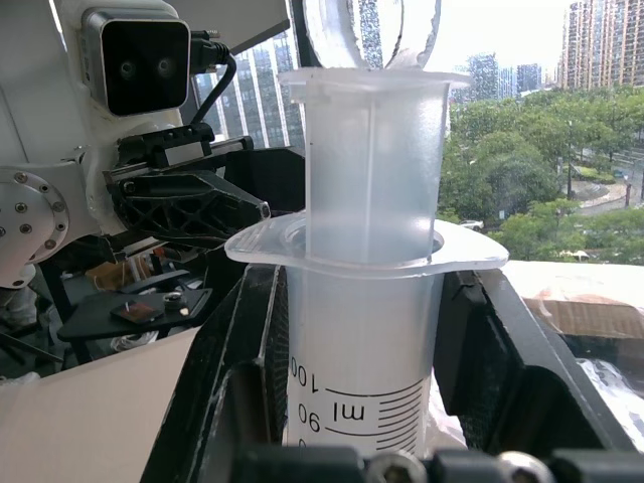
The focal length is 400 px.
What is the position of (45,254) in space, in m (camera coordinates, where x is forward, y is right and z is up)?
(0.213, -0.147, -0.007)

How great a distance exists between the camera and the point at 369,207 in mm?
71

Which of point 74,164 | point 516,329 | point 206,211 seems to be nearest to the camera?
point 516,329

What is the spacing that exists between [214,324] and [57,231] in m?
0.193

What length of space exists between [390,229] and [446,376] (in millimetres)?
33

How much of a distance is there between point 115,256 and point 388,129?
5.48 inches

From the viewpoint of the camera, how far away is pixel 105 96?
16.6cm

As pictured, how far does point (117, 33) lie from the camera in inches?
6.18

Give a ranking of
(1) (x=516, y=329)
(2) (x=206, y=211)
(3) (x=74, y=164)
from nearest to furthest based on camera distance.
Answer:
(1) (x=516, y=329) → (2) (x=206, y=211) → (3) (x=74, y=164)

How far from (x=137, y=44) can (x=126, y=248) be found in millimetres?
85

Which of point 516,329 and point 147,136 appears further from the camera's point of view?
point 147,136

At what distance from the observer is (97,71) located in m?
0.161

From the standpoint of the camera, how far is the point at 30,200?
20.4 cm

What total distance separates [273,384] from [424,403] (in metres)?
0.042

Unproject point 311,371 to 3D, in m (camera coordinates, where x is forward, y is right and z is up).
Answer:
(0.083, -0.001, -0.028)

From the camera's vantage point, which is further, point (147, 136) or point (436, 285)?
point (147, 136)

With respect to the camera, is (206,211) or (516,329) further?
(206,211)

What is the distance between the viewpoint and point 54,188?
0.211 m

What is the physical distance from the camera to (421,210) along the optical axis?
7.2 centimetres

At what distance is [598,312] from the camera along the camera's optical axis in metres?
0.289

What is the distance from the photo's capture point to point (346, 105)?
0.219ft

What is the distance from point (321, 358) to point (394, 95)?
0.171 ft

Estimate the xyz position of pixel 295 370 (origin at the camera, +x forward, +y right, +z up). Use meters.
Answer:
(0.086, -0.005, -0.028)
